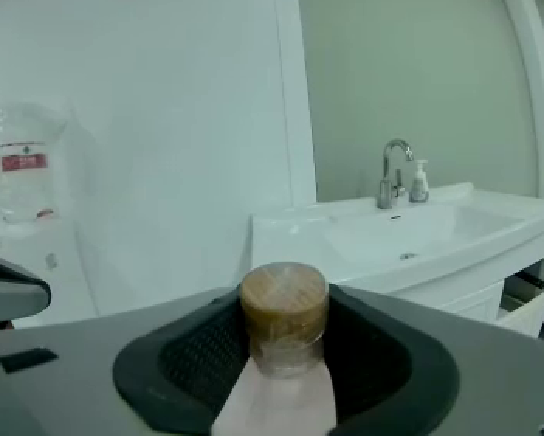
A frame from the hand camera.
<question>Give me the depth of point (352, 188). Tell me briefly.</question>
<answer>Roughly 1.000 m from the viewpoint.</answer>
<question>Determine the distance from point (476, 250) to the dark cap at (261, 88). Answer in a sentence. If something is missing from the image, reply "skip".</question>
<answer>skip</answer>
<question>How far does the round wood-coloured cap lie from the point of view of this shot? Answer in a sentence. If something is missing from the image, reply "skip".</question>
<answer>It's about 0.089 m away.</answer>
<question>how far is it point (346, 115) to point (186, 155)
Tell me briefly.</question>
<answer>Around 0.692 m, point to point.</answer>
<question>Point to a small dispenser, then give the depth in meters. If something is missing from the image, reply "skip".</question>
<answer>(419, 182), 0.812 m</answer>
